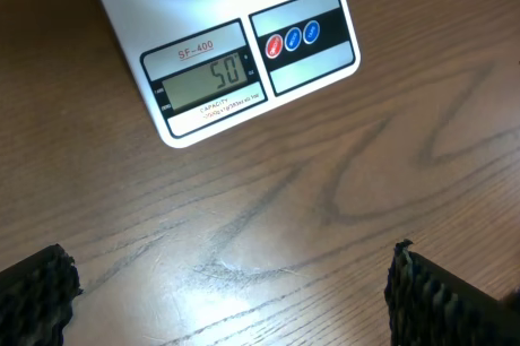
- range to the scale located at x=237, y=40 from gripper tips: 167 millimeters.
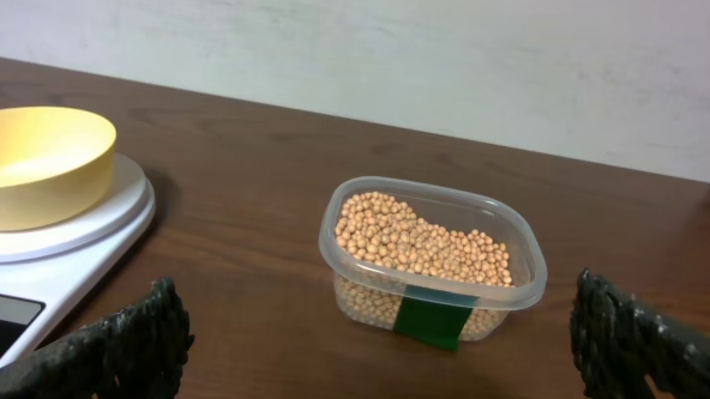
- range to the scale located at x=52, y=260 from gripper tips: 283 millimeters.
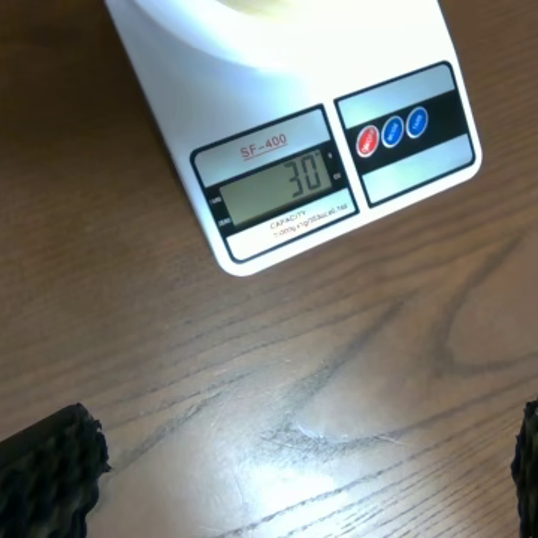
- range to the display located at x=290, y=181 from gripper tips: 154 millimeters.
